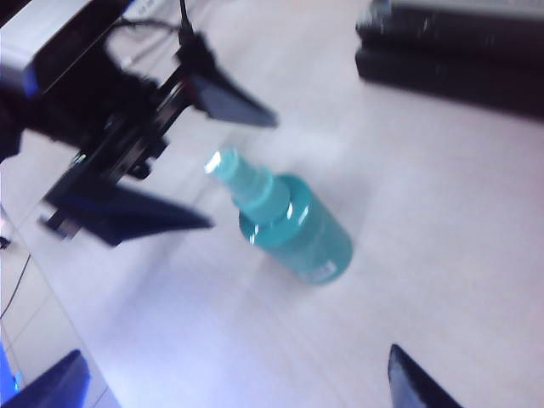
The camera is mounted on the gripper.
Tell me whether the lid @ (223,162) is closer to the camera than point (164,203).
yes

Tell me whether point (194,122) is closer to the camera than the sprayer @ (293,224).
no

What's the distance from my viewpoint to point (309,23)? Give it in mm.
I'd say 411 mm.

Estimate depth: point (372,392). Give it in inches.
Somewhere near 8.5 in.

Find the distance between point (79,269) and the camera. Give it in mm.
Point (79,269) sits about 396 mm away.

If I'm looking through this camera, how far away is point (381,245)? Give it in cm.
Roughly 25.4 cm from the viewpoint.

